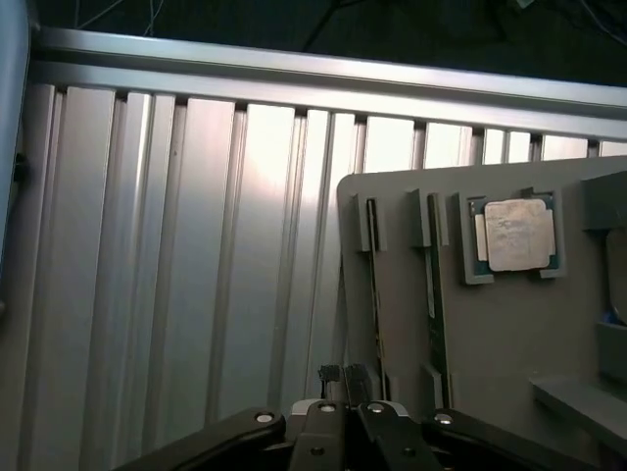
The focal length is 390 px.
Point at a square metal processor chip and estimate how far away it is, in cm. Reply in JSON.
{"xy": [519, 225], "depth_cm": 23.6}
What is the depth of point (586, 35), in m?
1.125
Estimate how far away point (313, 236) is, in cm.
25.3
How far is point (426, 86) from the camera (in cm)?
25.8
